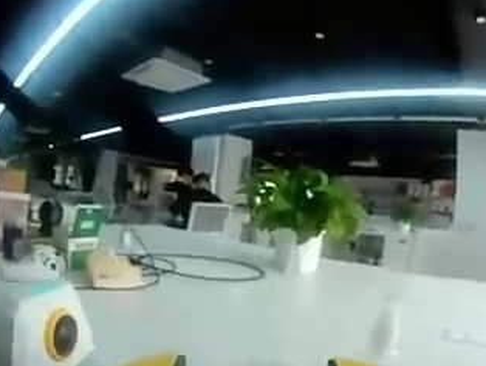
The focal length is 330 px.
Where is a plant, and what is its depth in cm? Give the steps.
Position in the image: (301, 200)
Edge pixels: (302, 166), (302, 242)
Apparent span = 242 - 166 = 76 px
Actual span ≈ 21.2 cm
Distance = focal length × actual span / apparent span = 330 × 21.2 / 76 = 92.1 cm
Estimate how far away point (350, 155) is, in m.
5.23
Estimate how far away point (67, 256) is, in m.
0.64
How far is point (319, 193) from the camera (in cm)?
88.5
